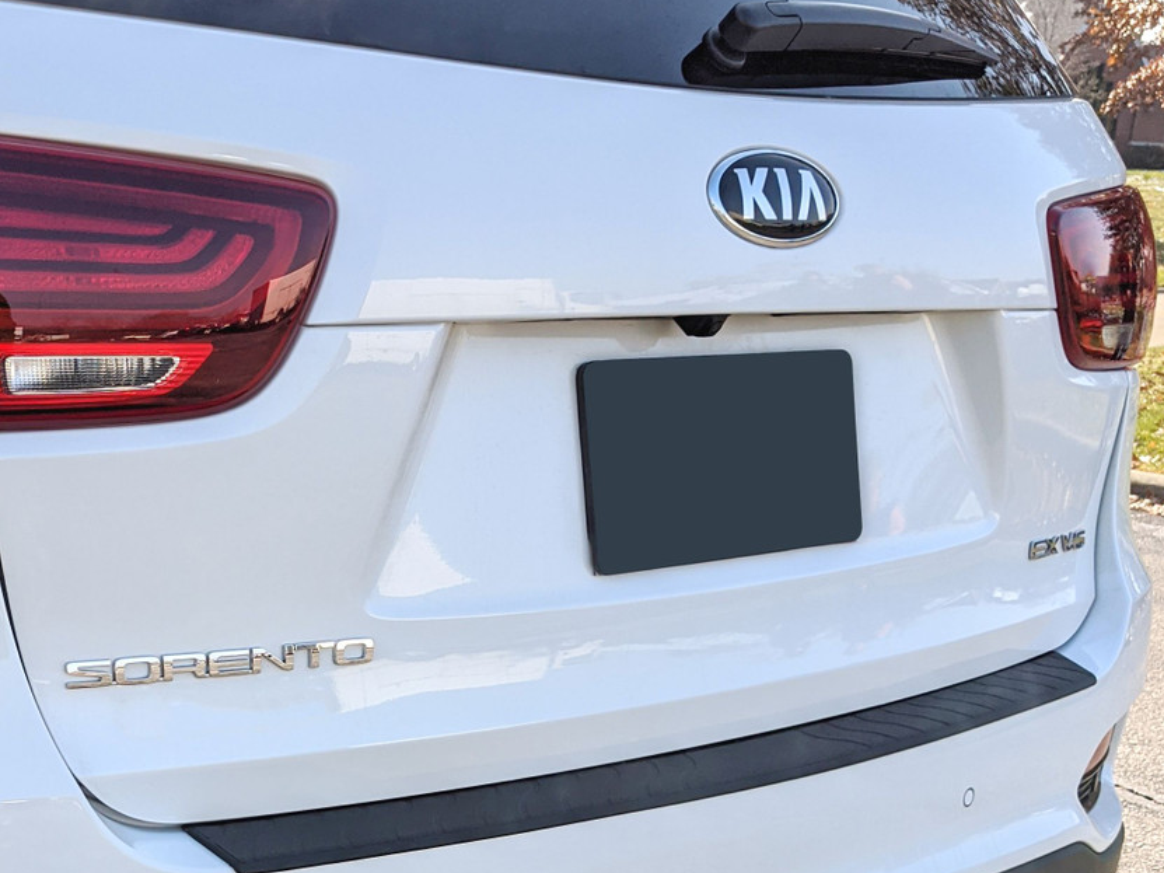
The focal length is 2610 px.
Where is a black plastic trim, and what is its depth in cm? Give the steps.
Position in the image: (638, 775)
Opposite edges: (206, 847), (1089, 683)
Size in pixels = √((1089 - 206)² + (847 - 683)²) = 898 px
True size ≈ 79.6 cm
Distance from the camera = focal length × true size / size in pixels = 2610 × 79.6 / 898 = 231.4 cm
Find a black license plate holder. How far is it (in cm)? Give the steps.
Position in the image: (717, 458)
Opposite edges: (584, 472), (853, 440)
Size in pixels = √((853 - 584)² + (472 - 440)²) = 271 px
True size ≈ 24.5 cm
Distance from the camera = focal length × true size / size in pixels = 2610 × 24.5 / 271 = 236.0 cm
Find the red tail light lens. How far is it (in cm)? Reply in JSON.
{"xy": [121, 276], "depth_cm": 208.0}
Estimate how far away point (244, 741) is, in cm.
213.6
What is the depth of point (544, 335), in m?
2.251
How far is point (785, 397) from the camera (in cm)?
240.9
